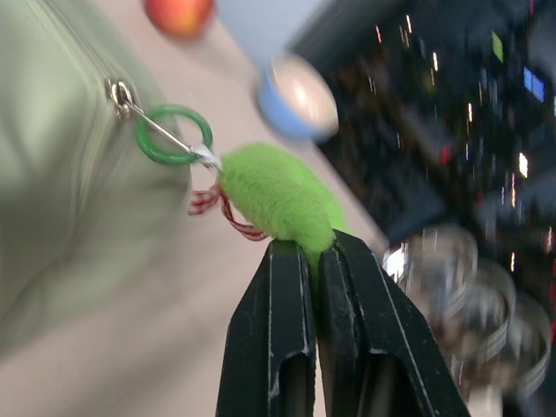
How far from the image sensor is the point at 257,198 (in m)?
0.10

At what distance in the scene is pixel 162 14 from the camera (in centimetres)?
41.7

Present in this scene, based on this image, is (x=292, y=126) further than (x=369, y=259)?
Yes

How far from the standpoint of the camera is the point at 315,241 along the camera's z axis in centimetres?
8.3

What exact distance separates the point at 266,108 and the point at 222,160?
39.4 cm

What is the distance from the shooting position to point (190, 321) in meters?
0.25

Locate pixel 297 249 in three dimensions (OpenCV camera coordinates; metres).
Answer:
(0.005, 0.009, 0.081)

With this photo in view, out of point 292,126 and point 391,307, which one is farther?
point 292,126

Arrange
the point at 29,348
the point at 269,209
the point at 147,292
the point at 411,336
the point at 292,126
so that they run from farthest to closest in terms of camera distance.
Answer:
the point at 292,126
the point at 147,292
the point at 29,348
the point at 269,209
the point at 411,336

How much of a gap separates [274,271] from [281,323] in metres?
0.01

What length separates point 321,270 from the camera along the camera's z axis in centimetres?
7.6

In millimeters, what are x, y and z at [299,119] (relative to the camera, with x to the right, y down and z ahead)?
(29, -122, 474)

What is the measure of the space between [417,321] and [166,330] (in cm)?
21.2

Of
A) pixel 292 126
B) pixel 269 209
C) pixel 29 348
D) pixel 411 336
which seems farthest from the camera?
pixel 292 126

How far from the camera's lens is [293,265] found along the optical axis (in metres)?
0.07

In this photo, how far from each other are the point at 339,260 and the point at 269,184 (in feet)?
0.11

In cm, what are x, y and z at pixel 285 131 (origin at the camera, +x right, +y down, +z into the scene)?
(1.1, -11.1, 50.0)

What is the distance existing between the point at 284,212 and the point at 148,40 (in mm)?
421

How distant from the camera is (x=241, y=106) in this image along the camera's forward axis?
1.606 ft

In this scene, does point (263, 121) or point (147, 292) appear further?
point (263, 121)

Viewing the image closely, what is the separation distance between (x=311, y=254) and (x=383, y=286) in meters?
0.02

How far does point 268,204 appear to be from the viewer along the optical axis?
0.10 m

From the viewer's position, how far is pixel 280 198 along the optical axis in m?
0.09
